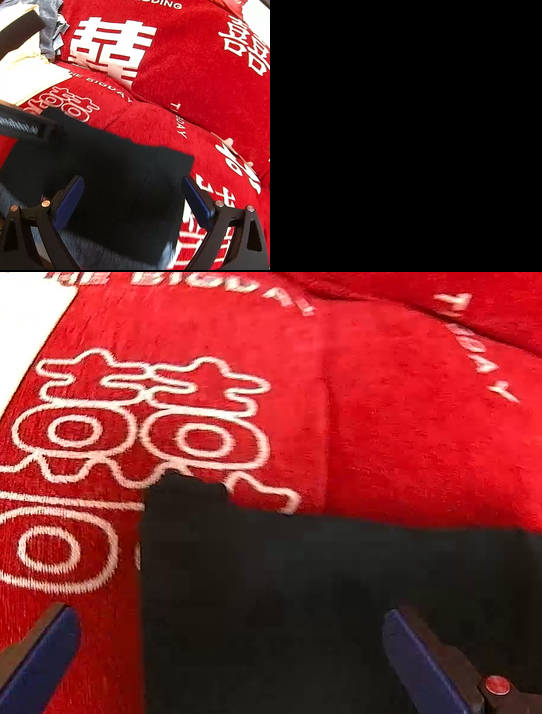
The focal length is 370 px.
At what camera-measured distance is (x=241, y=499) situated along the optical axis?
0.22 meters

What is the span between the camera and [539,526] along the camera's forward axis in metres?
0.25

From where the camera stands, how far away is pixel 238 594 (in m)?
0.14

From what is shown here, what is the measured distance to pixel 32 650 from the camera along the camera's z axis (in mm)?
74

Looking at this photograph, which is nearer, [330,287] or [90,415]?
[90,415]

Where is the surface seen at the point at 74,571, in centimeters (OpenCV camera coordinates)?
(-10.1, 4.1, 16.9)

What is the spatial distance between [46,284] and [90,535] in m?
0.23

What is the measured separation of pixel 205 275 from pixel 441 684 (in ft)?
1.19

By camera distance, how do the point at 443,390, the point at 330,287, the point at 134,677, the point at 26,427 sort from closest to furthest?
the point at 134,677
the point at 26,427
the point at 443,390
the point at 330,287

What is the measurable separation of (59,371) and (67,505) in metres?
0.10

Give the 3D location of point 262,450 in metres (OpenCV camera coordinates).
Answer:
(-0.005, -0.028, 0.242)

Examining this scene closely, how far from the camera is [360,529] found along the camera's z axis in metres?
0.16

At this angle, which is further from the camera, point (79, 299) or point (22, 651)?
point (79, 299)

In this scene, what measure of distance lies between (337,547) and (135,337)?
21.3 centimetres

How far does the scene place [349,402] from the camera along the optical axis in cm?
29.3

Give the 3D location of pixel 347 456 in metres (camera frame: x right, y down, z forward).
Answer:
(0.056, -0.027, 0.264)

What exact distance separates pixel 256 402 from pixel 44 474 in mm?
151

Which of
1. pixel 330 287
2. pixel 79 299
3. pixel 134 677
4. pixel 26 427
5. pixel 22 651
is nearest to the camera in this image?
pixel 22 651

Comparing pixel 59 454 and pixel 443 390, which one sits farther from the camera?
pixel 443 390

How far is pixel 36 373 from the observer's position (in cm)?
20.9

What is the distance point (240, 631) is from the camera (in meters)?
0.14

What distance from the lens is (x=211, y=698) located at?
12.4 cm
